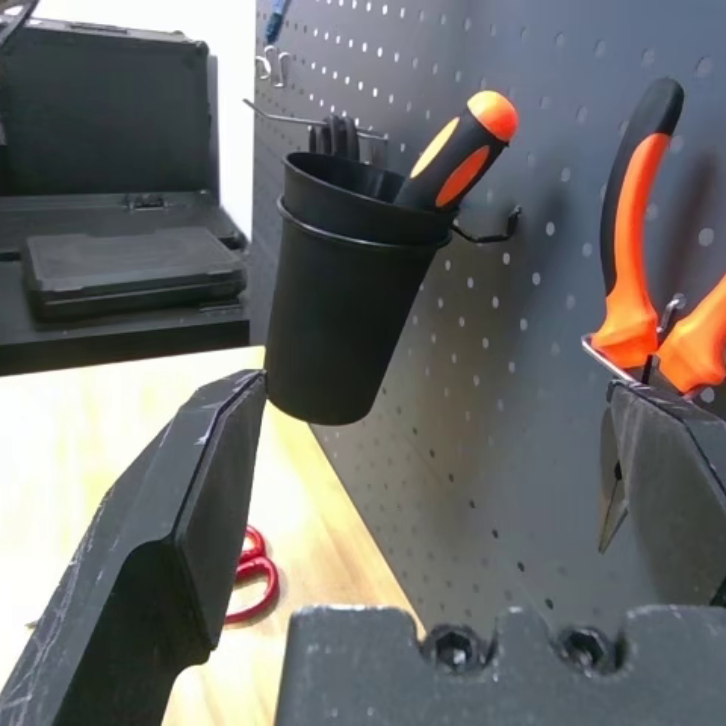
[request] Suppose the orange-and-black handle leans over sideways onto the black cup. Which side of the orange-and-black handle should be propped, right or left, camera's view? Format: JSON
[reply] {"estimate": "left"}
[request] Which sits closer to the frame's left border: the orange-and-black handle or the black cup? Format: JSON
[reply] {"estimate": "the black cup"}
